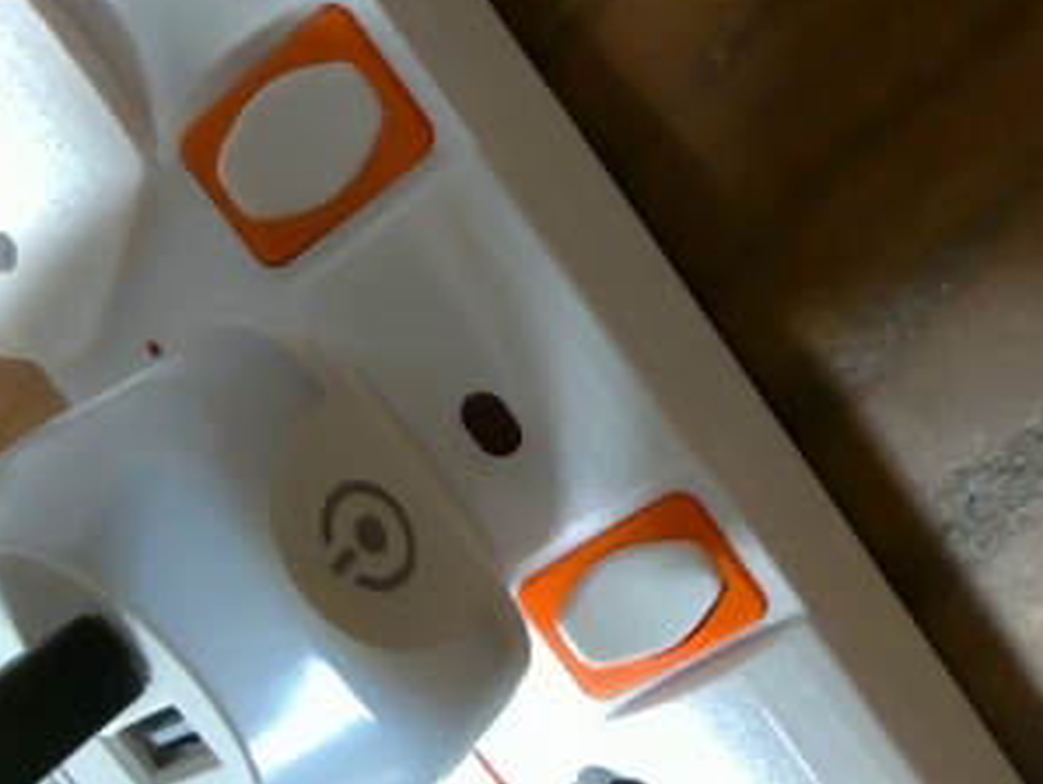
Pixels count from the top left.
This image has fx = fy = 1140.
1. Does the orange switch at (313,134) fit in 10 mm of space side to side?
No
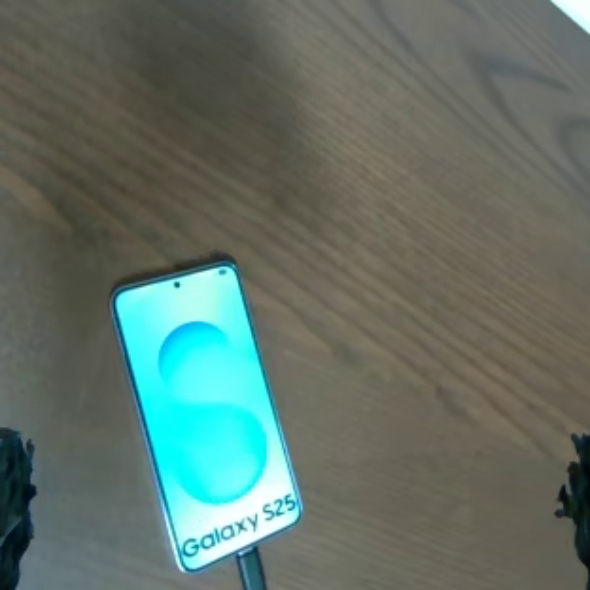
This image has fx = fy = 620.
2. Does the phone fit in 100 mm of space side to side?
Yes
